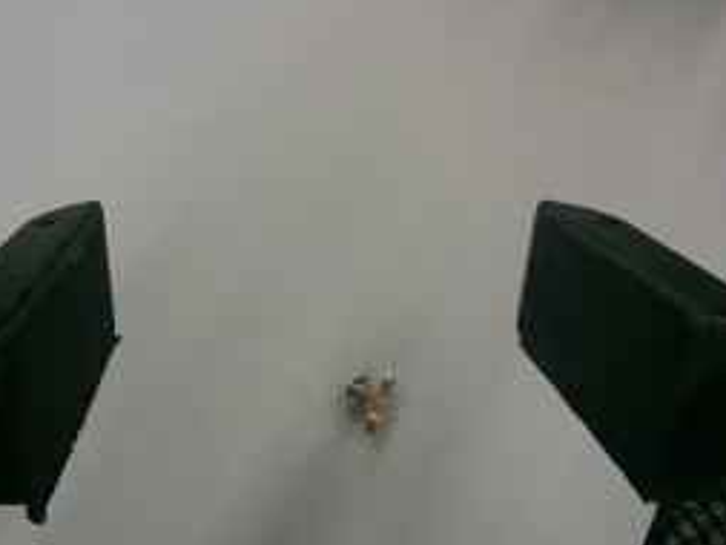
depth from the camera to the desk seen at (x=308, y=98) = 22.8 centimeters.
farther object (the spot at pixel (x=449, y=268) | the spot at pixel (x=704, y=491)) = The spot at pixel (x=449, y=268).
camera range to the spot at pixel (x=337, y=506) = 16.1 centimeters.
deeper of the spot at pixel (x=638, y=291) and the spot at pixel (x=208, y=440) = The spot at pixel (x=208, y=440).
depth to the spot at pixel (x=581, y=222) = 10.3 centimeters.
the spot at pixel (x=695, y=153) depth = 23.7 centimeters.
